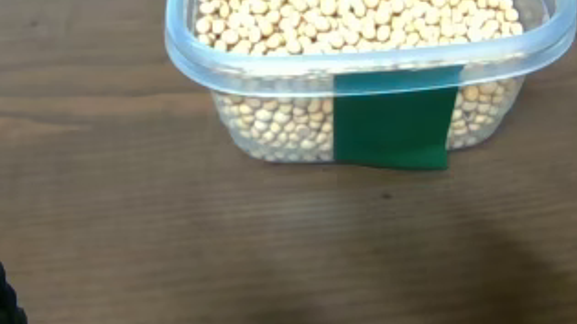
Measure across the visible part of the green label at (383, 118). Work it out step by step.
Physical span ≈ 4.6 cm
Opposite edges: (334, 118), (451, 118)
Span in pixels = 451 − 334 = 117 px
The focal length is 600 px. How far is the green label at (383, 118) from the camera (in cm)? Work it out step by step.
Distance from the camera = focal length × physical span ÷ span in pixels = 600 × 4.6 ÷ 117 = 23.6 cm
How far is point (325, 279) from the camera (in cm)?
22.6
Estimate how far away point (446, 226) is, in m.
0.240
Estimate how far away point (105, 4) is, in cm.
36.5
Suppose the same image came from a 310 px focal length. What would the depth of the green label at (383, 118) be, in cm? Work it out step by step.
Distance from the camera = focal length × physical span ÷ span in pixels = 310 × 4.6 ÷ 117 = 12.2 cm
